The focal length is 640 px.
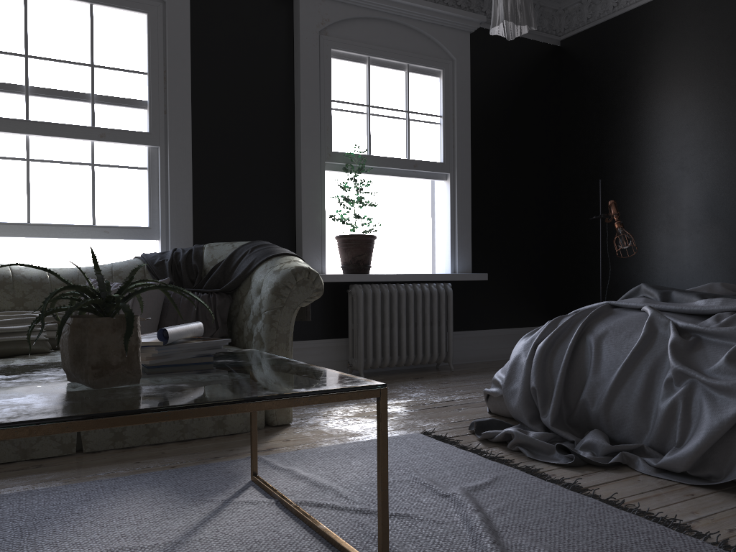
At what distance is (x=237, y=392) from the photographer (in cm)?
166

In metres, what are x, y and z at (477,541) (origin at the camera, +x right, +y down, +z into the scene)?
(0.35, 0.80, 2.02)

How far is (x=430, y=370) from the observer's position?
6004 mm

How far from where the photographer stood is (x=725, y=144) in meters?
5.53

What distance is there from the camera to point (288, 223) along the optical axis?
5554 millimetres

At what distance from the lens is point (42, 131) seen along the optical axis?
14.8 ft

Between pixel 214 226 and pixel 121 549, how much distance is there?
3.52 m

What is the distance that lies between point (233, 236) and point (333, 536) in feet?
11.9

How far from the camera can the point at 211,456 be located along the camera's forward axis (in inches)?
123

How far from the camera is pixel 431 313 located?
594 cm

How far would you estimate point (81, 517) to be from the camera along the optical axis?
2298 mm

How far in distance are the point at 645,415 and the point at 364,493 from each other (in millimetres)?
1404

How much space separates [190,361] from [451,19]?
5.06 meters

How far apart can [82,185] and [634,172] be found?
5.05 metres

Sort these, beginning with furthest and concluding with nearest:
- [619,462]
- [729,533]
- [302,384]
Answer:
[619,462] > [729,533] > [302,384]

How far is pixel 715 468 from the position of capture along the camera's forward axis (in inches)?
103

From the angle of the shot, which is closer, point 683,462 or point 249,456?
point 683,462

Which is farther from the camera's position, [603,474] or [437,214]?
[437,214]

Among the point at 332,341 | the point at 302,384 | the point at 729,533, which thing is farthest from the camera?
the point at 332,341

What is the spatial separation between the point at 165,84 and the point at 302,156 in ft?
4.01

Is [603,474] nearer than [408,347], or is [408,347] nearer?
[603,474]

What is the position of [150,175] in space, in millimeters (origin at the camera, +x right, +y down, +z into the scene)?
(-1682, -874, 4929)

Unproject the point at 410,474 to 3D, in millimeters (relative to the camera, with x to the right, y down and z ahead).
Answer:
(185, 806, 2762)
